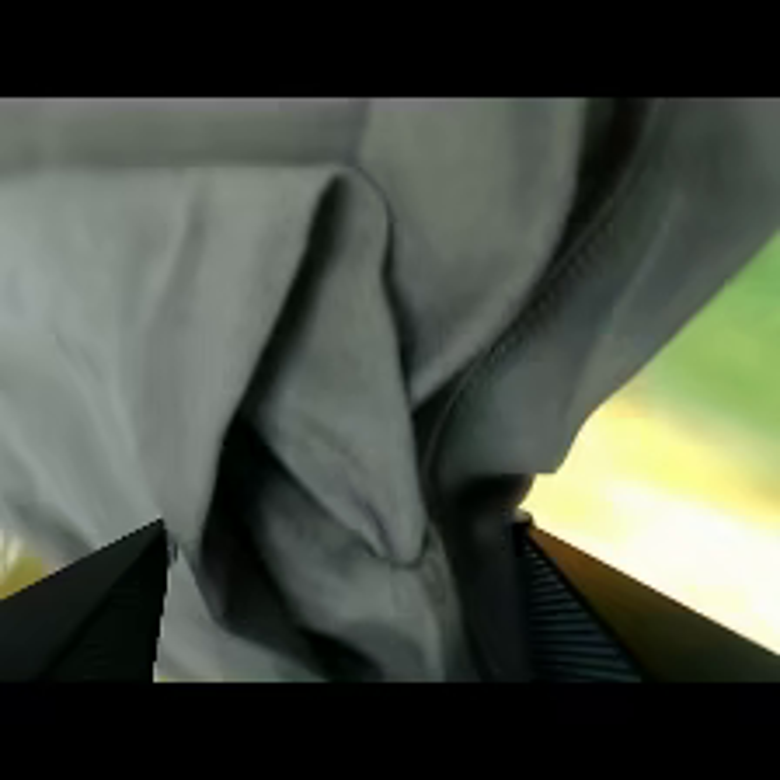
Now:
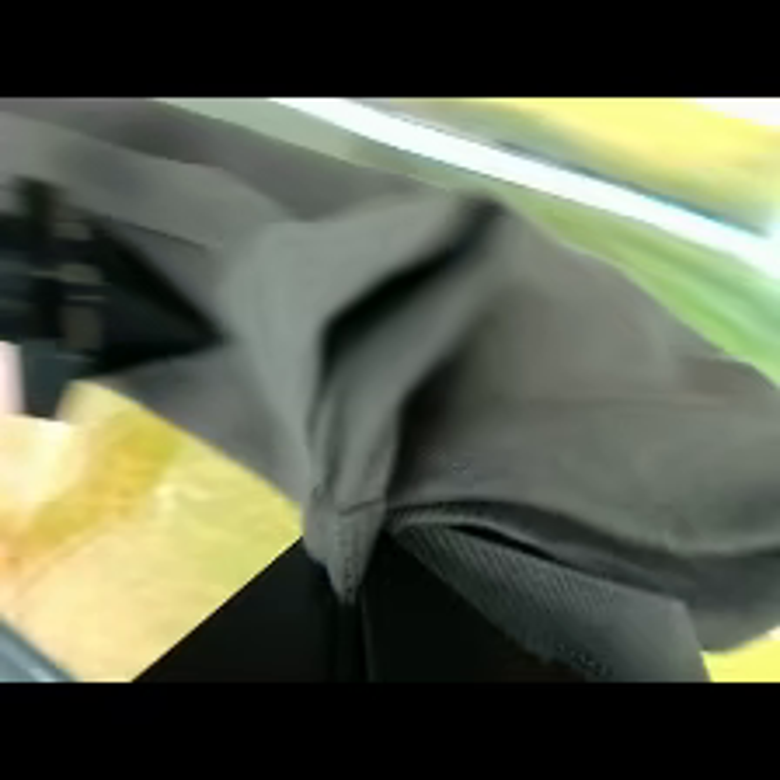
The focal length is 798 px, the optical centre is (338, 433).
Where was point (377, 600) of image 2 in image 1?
on the gripper
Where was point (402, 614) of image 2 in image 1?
on the gripper
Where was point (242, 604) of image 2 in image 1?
on the gripper
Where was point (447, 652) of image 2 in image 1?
on the gripper
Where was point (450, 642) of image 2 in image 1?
on the gripper
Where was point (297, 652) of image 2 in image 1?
on the gripper
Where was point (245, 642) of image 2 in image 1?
on the gripper
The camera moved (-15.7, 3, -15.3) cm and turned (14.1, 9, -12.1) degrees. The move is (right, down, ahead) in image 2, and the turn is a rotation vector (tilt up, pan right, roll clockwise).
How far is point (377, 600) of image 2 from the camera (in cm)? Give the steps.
Match in image 1: it moves with the camera, so can't triangulate
Depth by eye ≈ 12.2 cm
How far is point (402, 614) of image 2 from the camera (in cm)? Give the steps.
Match in image 1: it moves with the camera, so can't triangulate
Depth by eye ≈ 12.0 cm
